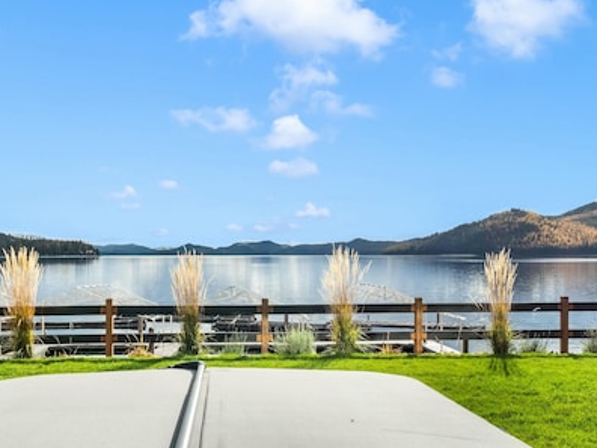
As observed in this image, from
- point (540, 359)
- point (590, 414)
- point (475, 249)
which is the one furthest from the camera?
point (475, 249)

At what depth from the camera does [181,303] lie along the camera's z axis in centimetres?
890

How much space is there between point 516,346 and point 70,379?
27.2 feet

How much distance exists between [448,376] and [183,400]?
5916 mm

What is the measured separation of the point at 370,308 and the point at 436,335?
1.33 metres

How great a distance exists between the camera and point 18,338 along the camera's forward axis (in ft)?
28.7

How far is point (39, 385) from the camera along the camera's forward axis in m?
2.47

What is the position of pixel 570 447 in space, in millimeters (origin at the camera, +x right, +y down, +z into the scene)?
(1871, 1541, 4580)

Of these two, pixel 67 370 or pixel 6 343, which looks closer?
pixel 67 370

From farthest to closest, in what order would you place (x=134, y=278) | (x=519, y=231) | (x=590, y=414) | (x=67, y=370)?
(x=519, y=231), (x=134, y=278), (x=67, y=370), (x=590, y=414)

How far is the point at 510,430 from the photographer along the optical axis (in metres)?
5.04

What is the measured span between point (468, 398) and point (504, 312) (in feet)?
10.1

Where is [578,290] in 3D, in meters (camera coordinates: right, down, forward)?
(20.15, 4.84, 48.43)

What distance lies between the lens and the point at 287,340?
29.7 ft

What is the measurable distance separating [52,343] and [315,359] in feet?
23.5

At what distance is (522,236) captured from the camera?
80009 mm

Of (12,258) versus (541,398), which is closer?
(541,398)

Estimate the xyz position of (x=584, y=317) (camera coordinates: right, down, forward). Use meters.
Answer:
(12.29, 4.06, 28.88)

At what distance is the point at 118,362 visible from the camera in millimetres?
7994

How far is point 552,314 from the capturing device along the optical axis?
99.2ft

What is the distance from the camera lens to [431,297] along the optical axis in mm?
33378

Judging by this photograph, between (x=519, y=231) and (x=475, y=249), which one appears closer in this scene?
(x=475, y=249)

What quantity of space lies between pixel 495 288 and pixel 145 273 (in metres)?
61.2
